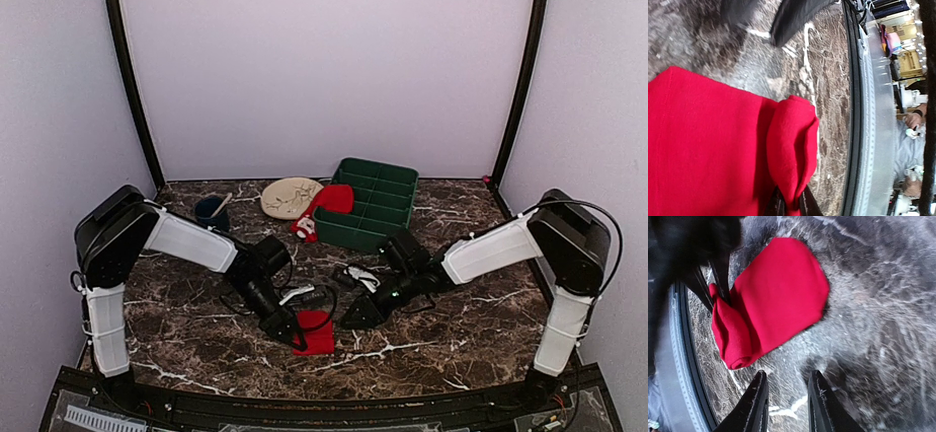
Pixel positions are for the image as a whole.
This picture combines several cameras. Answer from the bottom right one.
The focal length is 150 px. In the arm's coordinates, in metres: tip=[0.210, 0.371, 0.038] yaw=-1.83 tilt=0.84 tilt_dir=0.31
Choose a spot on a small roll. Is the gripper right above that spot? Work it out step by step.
Small roll: pixel (731, 337)
Where the gripper would land: (810, 369)
Gap right in the picture ≈ -0.059 m
Gap up in the picture ≈ 0.022 m
Picture right, in the arm's axes = (cos(yaw), sin(yaw)) = (cos(-1.83), sin(-1.83)) = (-0.256, -0.967)
Picture up, in the arm's axes = (-sin(yaw), cos(yaw)) = (0.967, -0.256)
Move = gap right · picture right + gap up · picture up = -0.059 · (-0.256, -0.967) + 0.022 · (0.967, -0.256) = (0.036, 0.051) m
Goal = tip + move = (0.210, 0.371) + (0.036, 0.051) = (0.246, 0.422) m
Length of the move = √(0.036² + 0.051²) = 0.062 m
Lined up (within 0.02 m)? 0.062 ≥ 0.02, so no
